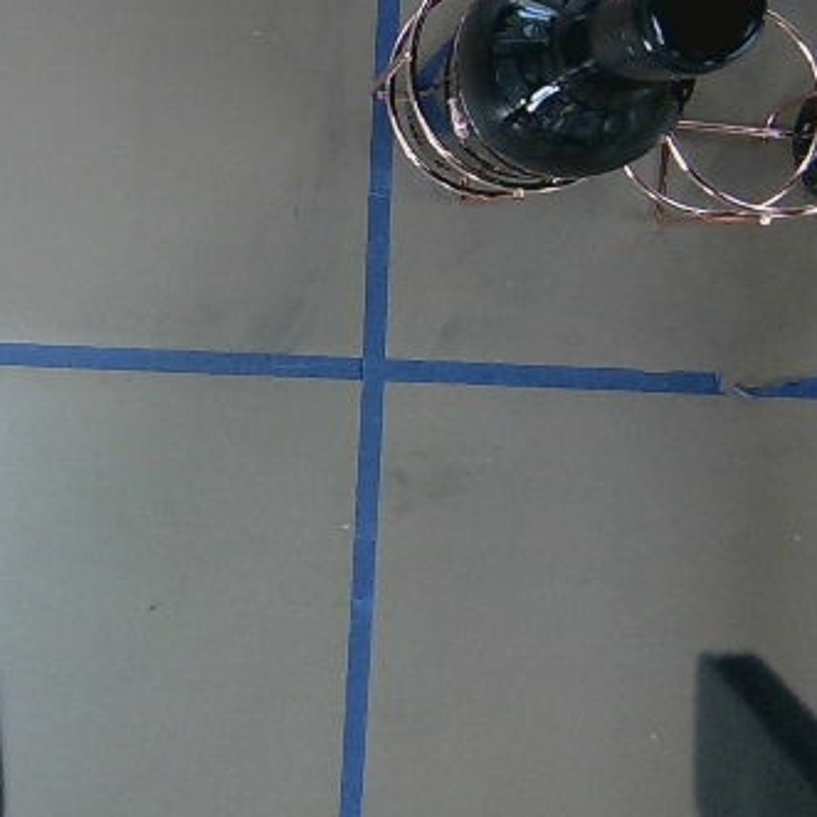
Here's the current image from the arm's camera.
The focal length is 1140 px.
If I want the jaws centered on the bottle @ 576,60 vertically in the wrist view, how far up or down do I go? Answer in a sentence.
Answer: From the hand camera's perspective, the bottle @ 576,60 is offset from the gripper centerline by 99 mm up.
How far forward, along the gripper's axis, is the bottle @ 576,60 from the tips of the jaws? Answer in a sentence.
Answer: The approach-axis offset between the TCP and the bottle @ 576,60 is 156 mm.
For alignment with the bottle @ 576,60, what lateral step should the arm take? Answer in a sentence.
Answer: Laterally, the bottle @ 576,60 lies away from the gripper tips by 74 mm right.
